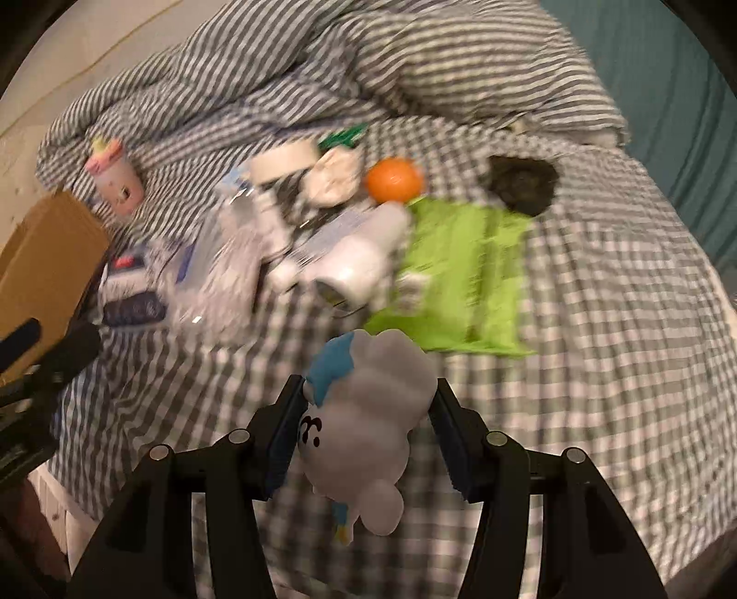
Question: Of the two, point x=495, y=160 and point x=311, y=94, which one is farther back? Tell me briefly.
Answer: Probably point x=311, y=94.

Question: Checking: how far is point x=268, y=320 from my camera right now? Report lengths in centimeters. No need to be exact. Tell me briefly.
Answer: Estimated at 20 centimeters.

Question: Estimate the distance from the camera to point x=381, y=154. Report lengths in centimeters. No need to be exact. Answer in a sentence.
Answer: It's roughly 32 centimeters from the lens.

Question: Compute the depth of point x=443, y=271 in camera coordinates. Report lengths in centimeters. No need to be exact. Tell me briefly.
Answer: Close to 18 centimeters.

